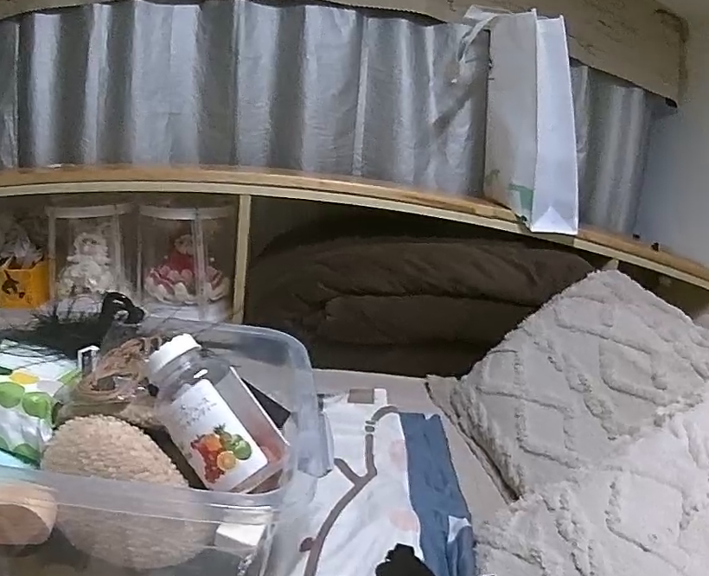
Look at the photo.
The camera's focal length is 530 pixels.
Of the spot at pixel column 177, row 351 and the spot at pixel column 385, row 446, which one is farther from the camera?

The spot at pixel column 385, row 446

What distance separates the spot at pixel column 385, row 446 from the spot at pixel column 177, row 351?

390 mm

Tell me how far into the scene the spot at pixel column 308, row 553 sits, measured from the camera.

492 mm

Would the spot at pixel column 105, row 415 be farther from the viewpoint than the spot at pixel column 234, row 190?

No

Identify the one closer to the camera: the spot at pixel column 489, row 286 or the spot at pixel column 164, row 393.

The spot at pixel column 164, row 393

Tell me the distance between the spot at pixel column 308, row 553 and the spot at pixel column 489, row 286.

532 mm

